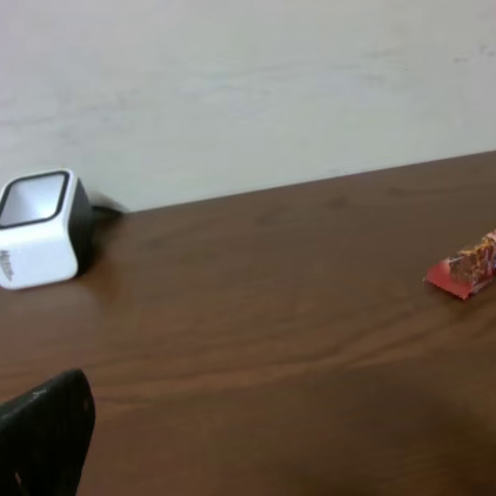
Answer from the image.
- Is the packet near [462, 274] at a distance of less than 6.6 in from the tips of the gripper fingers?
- No
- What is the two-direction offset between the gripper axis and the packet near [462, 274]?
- 4.8 in right / 4.0 in down
